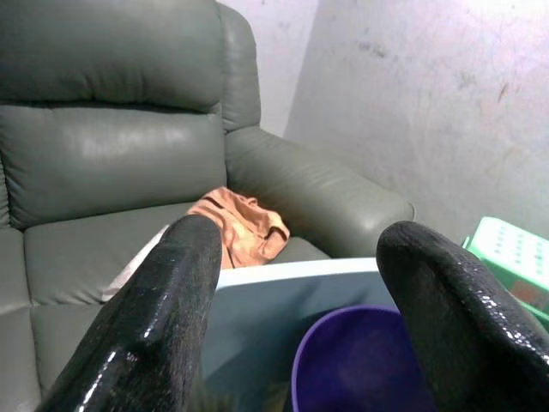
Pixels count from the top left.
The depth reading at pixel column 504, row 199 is 95 cm.
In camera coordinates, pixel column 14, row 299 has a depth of 55 cm.
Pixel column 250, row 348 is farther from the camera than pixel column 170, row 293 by 37 cm.
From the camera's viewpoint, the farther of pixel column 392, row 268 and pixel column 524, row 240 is pixel column 524, row 240.
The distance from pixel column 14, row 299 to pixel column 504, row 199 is 114 cm.
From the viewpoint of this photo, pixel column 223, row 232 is 81 cm away.
